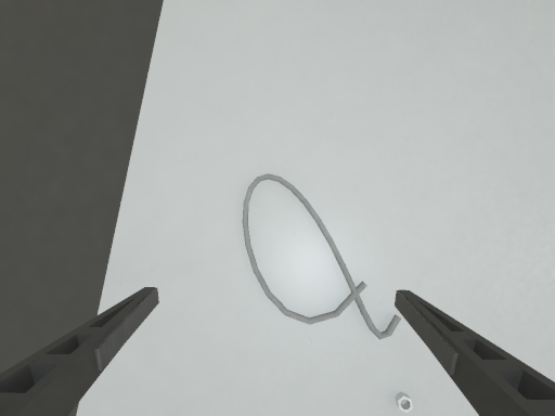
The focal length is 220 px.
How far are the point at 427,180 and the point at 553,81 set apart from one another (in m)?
0.14

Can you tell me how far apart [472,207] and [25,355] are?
1535 millimetres

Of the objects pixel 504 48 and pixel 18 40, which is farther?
pixel 18 40

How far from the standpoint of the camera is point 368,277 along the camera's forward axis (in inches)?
6.94

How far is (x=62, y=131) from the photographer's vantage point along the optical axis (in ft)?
3.42

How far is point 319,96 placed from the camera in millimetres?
200

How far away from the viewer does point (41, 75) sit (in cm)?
109.3

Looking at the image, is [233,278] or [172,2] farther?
[172,2]

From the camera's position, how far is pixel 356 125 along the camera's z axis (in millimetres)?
194

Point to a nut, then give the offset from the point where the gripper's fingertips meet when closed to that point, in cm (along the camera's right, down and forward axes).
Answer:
[403, 406], offset (9.3, 10.4, 5.8)

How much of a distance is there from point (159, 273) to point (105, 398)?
106 millimetres

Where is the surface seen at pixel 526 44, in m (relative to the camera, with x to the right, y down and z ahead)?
(0.219, -0.144, 0.193)

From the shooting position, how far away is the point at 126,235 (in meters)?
0.20

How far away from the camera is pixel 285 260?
0.18 m

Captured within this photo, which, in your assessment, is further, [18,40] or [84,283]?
[18,40]

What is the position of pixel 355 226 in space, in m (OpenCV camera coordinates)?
(0.064, 0.016, 0.182)

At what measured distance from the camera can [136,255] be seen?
19.2 centimetres

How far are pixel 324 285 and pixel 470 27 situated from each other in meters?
0.27
